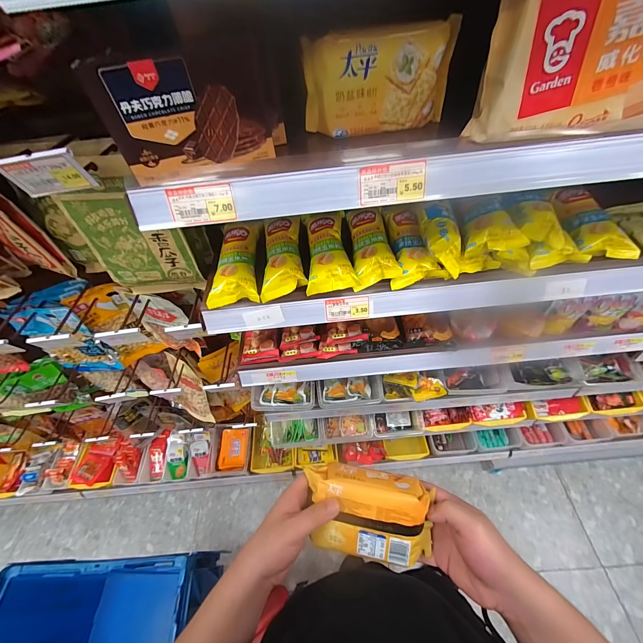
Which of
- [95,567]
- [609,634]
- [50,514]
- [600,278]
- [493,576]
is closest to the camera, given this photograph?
[493,576]

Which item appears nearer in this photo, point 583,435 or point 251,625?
point 251,625

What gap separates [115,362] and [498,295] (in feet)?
2.944

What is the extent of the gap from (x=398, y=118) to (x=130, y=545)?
1.773 m

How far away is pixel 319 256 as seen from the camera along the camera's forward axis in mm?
456

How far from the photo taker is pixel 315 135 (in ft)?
1.223

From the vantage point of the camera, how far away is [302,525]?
0.320 metres

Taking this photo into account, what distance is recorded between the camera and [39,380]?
87.0 cm

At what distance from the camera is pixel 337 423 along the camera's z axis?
39.49 inches

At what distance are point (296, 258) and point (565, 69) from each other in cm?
35.9

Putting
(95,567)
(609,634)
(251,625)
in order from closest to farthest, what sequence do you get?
1. (251,625)
2. (95,567)
3. (609,634)

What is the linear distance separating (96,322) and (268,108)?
0.604 metres

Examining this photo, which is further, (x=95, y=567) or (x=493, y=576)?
(x=95, y=567)

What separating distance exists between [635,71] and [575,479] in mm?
1600

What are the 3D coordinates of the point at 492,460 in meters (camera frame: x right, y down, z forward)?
(0.733, 0.596, 1.265)

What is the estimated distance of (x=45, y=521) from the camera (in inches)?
53.51

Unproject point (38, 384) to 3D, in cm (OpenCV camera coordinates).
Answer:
(-84.1, 18.8, 87.6)

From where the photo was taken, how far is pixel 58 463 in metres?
1.235

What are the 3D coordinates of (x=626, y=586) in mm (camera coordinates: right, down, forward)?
(1139, 991, 1102)

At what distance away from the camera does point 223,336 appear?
2.668ft

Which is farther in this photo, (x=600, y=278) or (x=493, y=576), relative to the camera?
(x=600, y=278)

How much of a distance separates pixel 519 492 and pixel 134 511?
171.1 cm

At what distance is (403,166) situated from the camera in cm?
30.8
